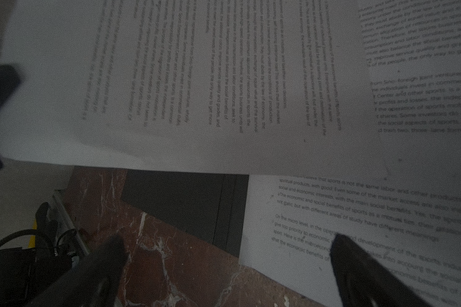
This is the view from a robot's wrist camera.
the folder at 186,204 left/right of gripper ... left
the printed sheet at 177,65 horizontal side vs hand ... left
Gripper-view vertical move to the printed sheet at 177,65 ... up
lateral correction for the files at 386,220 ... right
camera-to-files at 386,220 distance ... 15.5 cm
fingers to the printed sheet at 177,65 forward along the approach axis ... 11.7 cm
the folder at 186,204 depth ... 28.4 cm
